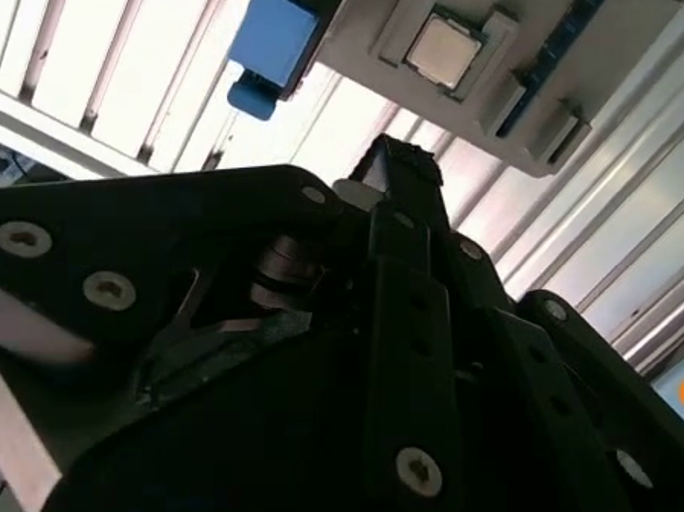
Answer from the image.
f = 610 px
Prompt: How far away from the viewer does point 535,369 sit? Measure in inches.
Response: Approximately 3.6 inches.

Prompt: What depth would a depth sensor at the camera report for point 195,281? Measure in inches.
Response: Approximately 3.8 inches.

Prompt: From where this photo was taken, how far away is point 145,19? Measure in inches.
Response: Approximately 13.6 inches.

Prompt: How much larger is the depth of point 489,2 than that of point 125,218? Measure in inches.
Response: Approximately 9.1 inches.

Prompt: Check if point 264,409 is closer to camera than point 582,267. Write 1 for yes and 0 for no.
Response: 1

